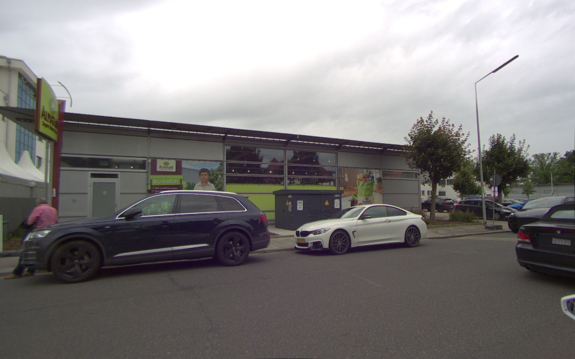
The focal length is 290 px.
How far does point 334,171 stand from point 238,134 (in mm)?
6791

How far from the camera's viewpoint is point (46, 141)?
13.0 m

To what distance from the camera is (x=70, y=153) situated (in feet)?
43.3

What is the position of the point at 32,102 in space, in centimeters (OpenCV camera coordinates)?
(-807, -238, 924)

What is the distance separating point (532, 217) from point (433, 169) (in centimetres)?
1481

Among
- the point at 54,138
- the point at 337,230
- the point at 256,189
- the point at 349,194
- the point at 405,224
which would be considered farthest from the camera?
the point at 349,194

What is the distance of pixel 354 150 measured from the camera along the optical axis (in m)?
20.2

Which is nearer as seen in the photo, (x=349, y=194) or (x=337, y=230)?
(x=337, y=230)

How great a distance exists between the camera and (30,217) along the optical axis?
624cm

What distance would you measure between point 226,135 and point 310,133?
481 centimetres

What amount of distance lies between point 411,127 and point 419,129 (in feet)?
1.57

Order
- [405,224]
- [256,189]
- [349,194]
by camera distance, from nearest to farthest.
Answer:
[405,224], [256,189], [349,194]

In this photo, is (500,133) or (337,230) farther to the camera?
(500,133)

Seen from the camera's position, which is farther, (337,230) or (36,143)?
(36,143)

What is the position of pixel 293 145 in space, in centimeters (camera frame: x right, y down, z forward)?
(25, -213, 1803)

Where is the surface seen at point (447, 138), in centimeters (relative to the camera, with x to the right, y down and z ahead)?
(945, -246, 1761)

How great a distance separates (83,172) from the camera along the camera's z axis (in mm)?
13447

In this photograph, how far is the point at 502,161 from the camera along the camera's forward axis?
2315 cm

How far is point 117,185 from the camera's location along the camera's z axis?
45.8 feet

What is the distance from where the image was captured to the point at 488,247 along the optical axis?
26.7 ft

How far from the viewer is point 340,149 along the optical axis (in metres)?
19.8

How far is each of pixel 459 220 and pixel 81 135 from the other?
801 inches

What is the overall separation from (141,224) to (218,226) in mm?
1557
